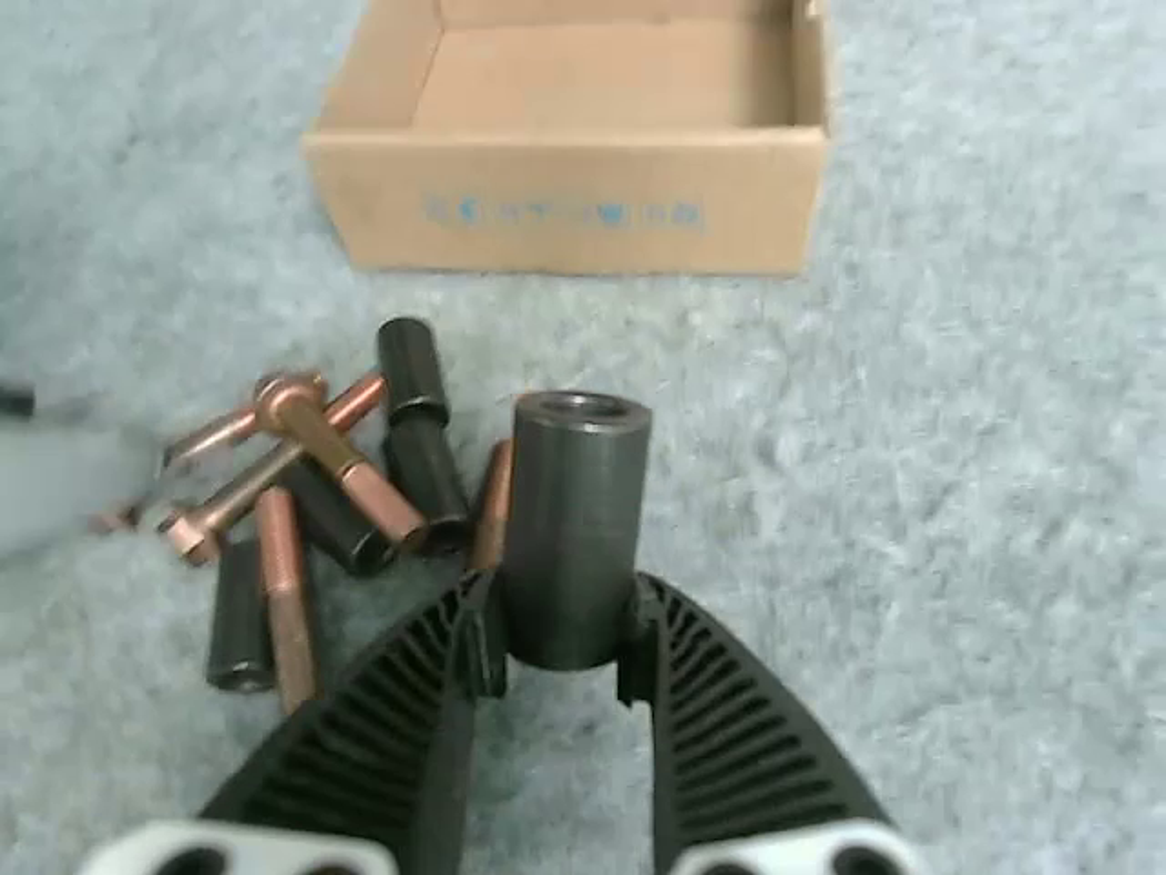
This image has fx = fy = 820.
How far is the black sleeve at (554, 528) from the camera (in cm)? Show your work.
Physical span ≈ 1.8 cm
Edges: (508, 525), (639, 536)
Apparent span = √((639 - 508)² + (536 - 525)²) = 131 px
Distance from the camera = focal length · physical span / apparent span = 820 · 1.8 / 131 = 11.3 cm
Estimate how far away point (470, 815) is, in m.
0.182
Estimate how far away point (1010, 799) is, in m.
0.174
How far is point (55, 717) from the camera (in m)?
0.202
